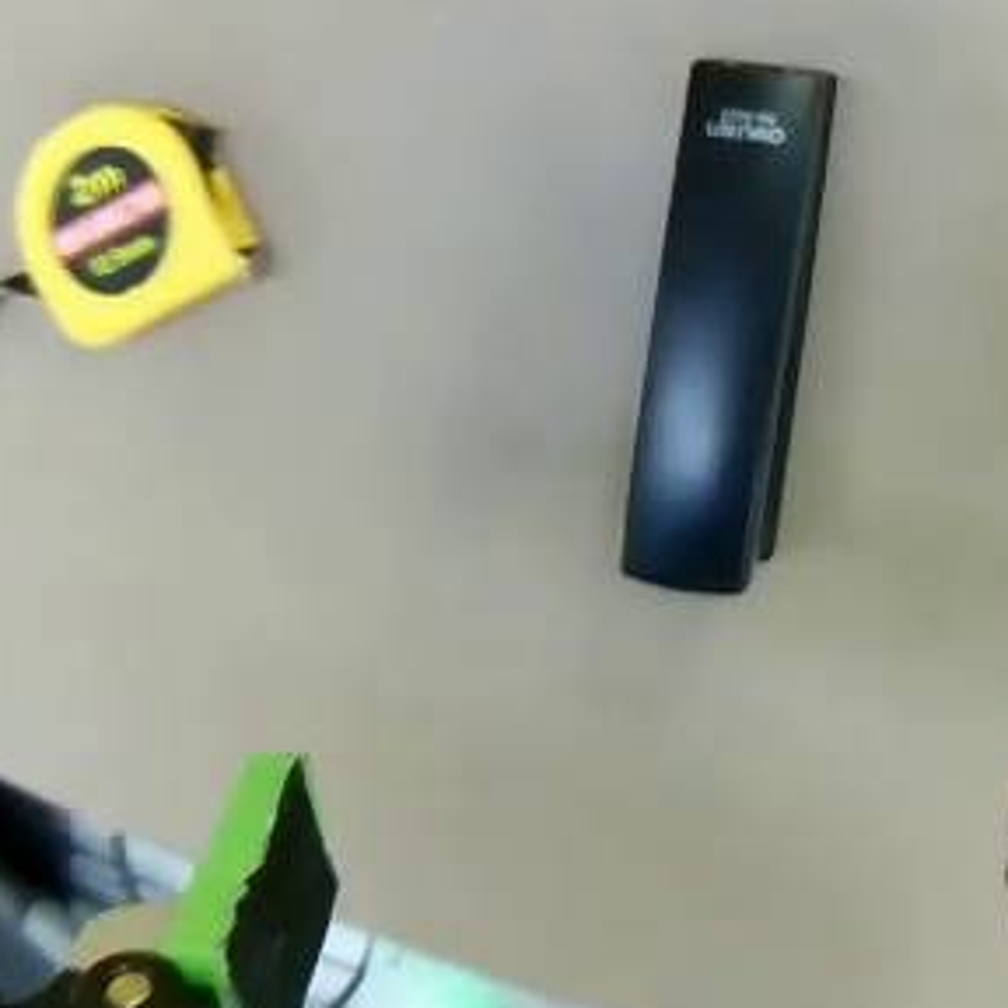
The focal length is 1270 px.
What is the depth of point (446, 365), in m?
0.320
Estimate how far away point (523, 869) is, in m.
0.348
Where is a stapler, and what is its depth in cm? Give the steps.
Pixel: (733, 316)
Edge pixels: (691, 589), (764, 65)
Apparent size = √((764 − 691)² + (589 − 65)²) = 529 px
Physical size ≈ 11.0 cm
Depth = focal length × physical size ÷ apparent size = 1270 × 11.0 ÷ 529 = 26.4 cm
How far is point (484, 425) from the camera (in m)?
0.321
